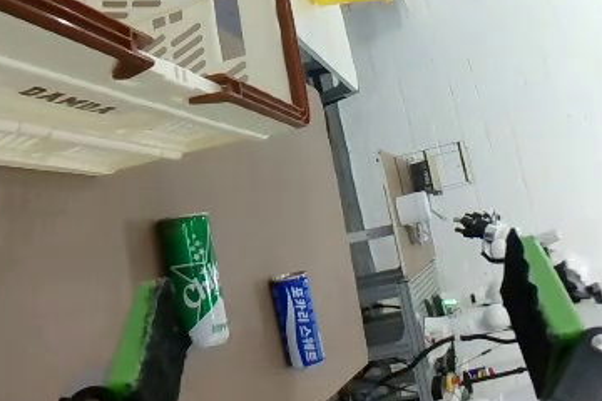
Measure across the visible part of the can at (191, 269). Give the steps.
Actual size ≈ 13.1 cm
Edges: (182, 218), (206, 346)
Size in pixels = √((206 - 182)² + (346 - 218)²) = 130 px
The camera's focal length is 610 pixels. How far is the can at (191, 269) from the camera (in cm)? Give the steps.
Distance from the camera = focal length · actual size / size in pixels = 610 · 13.1 / 130 = 61.5 cm
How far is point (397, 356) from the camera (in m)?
2.678
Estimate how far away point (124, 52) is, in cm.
24.6
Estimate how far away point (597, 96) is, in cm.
438.3
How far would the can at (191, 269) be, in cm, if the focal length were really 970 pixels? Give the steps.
Distance from the camera = focal length · actual size / size in pixels = 970 · 13.1 / 130 = 97.7 cm
